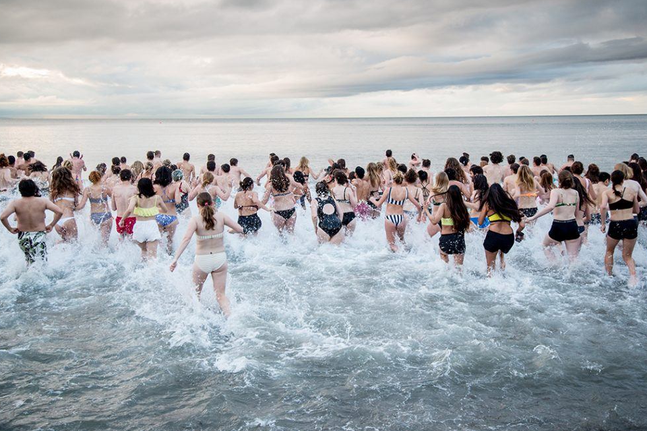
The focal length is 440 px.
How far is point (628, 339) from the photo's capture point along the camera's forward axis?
546 cm

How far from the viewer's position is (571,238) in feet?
24.3

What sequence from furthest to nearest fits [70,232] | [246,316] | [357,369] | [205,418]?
[70,232] > [246,316] > [357,369] > [205,418]

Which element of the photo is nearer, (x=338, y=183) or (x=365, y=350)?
(x=365, y=350)

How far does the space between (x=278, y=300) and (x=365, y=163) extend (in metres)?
28.7

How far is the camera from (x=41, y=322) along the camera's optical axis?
6.26 metres

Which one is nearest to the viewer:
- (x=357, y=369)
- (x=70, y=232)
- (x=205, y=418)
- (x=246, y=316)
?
(x=205, y=418)

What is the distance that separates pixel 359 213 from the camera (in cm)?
1110

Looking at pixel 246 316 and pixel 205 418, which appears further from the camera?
pixel 246 316

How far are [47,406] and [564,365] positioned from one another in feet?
18.3

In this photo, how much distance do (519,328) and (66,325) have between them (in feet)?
20.6

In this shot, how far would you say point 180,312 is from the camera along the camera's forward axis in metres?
6.50

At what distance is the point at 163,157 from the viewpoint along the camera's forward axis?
40.7 metres

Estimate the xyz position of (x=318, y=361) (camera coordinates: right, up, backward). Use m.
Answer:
(-0.06, -1.73, -5.19)

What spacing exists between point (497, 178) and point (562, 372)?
7597 mm

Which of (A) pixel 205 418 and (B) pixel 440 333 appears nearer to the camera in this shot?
(A) pixel 205 418

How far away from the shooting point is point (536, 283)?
24.1 ft

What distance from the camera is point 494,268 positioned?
758 cm

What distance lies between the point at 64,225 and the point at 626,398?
31.5 feet

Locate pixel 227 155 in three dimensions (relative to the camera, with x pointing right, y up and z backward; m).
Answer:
(-9.05, 5.68, -40.98)

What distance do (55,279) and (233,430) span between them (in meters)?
5.61

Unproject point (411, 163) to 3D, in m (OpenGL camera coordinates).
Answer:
(2.84, 1.66, -13.93)

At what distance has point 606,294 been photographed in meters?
6.81
